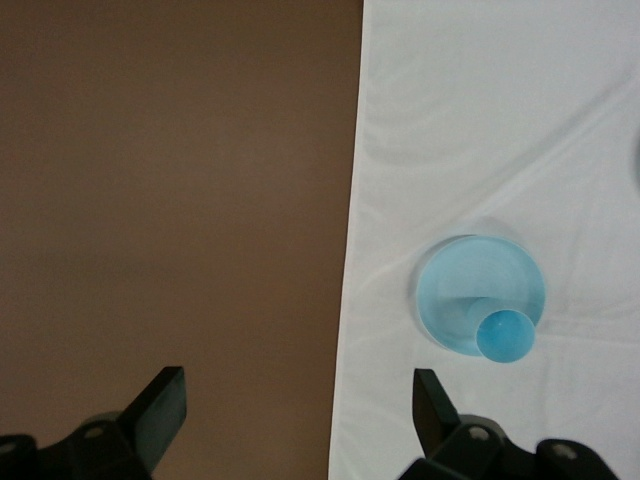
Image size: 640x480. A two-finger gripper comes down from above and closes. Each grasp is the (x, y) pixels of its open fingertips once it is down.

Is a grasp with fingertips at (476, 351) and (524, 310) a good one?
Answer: Yes

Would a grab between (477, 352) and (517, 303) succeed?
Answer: Yes

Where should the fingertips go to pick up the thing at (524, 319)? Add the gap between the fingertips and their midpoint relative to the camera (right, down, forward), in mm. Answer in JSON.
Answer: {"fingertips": [[475, 352], [526, 310]], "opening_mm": 90, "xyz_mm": [248, 122, 538]}

